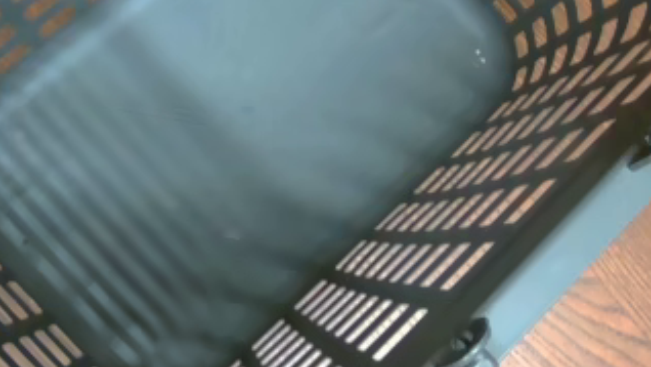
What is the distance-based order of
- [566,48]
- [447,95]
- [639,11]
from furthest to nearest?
[447,95] > [566,48] > [639,11]

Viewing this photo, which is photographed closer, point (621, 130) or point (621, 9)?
point (621, 130)

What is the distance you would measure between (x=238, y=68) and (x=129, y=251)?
14.3 centimetres

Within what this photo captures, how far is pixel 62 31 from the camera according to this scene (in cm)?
43.2

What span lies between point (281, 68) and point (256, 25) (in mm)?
34

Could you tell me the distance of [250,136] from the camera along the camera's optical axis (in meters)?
0.459

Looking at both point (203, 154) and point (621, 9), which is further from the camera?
point (203, 154)

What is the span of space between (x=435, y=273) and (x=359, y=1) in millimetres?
266

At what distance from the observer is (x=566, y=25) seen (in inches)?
16.67

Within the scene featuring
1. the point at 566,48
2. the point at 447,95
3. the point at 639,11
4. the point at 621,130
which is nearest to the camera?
the point at 621,130

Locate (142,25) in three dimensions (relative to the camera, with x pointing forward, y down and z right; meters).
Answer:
(0.455, -0.106, -0.123)

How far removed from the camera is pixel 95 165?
439mm

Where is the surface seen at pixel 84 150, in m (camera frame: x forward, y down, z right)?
(0.439, -0.021, -0.157)

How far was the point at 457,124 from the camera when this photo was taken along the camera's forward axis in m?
0.481

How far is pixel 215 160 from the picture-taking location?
453 mm

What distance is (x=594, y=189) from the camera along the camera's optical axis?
21.7 cm

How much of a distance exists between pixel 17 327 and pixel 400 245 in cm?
21.2

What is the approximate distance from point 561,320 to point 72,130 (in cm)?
37.9

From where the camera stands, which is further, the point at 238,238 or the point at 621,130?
the point at 238,238

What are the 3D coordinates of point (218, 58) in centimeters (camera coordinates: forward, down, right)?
(46.2, -8.5, -7.3)

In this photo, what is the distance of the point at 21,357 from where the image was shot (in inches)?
13.15

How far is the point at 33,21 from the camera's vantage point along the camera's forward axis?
0.402 metres

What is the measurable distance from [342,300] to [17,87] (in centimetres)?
25.0
